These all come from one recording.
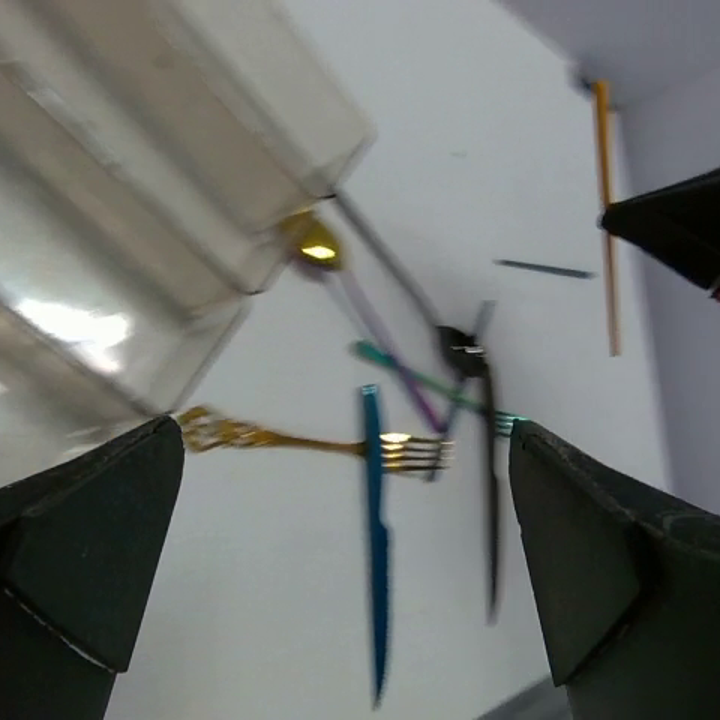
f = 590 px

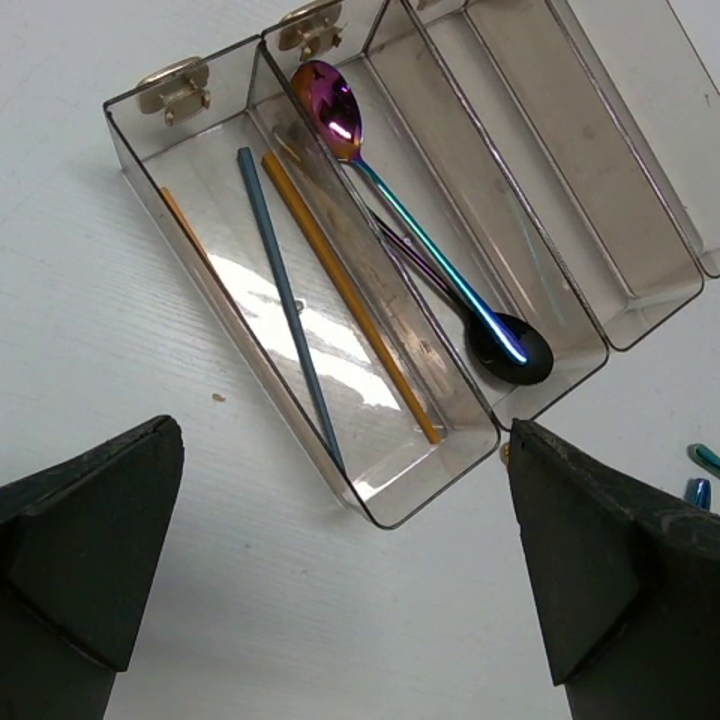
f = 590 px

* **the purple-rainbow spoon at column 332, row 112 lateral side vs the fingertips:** Left.
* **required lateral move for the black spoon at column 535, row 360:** Right.
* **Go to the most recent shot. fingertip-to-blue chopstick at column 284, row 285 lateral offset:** 3.9 cm left.
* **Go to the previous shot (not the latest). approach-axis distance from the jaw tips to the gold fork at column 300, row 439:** 12.3 cm.
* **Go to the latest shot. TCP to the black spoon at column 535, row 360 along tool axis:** 14.3 cm.
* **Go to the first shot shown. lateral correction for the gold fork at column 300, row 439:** Left.
